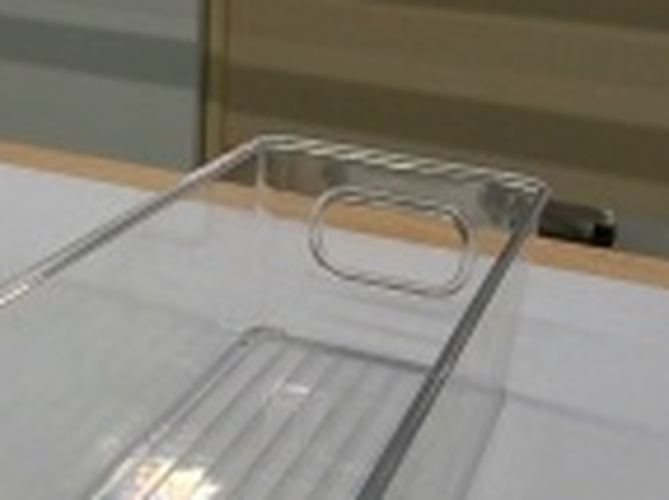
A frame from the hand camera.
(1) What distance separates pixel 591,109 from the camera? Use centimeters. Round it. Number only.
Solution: 145
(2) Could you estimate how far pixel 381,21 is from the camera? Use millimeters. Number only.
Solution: 1500
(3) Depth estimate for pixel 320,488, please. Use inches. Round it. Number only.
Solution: 11
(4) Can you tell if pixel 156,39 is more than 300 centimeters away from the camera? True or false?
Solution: false
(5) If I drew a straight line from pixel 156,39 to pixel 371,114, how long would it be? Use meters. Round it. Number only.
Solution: 0.36
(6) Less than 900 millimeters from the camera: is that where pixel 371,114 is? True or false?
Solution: false
